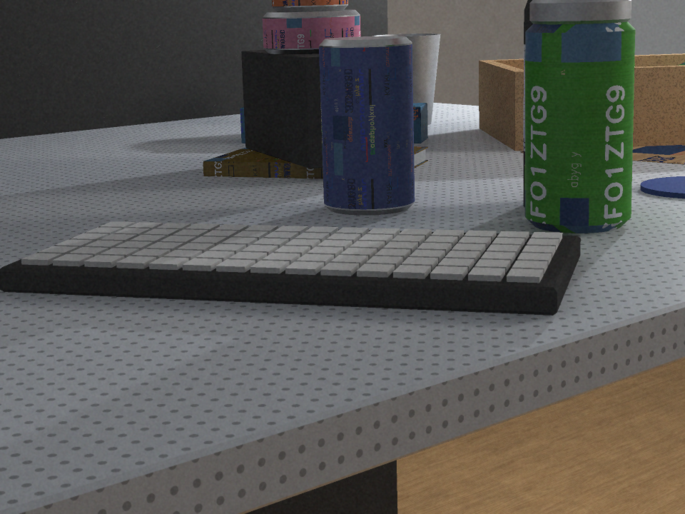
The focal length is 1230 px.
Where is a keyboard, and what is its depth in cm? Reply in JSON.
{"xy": [308, 266], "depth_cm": 63.2}
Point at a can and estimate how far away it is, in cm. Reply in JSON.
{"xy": [307, 30], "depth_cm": 102.8}
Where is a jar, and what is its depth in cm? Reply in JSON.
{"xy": [579, 115], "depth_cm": 76.0}
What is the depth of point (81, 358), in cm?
54.2
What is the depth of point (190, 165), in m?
1.140
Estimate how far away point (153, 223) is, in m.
0.764
